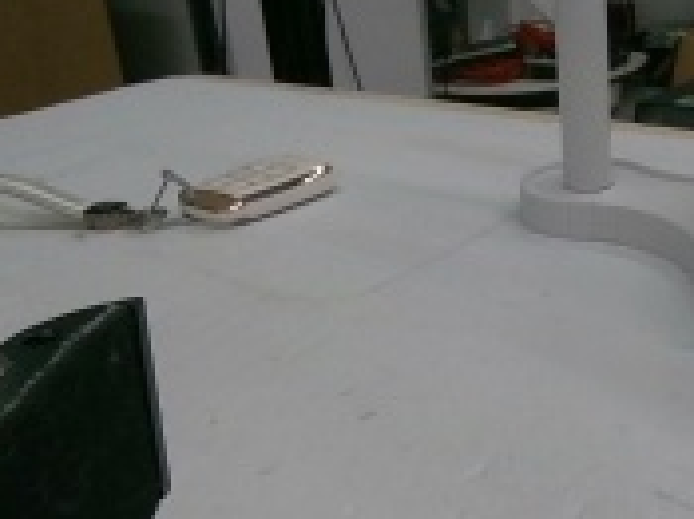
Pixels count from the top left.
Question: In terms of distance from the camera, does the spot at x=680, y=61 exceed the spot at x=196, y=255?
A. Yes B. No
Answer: A

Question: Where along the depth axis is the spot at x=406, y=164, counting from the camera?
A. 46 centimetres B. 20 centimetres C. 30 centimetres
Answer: A

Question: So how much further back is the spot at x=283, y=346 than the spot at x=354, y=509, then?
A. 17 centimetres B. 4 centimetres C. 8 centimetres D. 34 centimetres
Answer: C

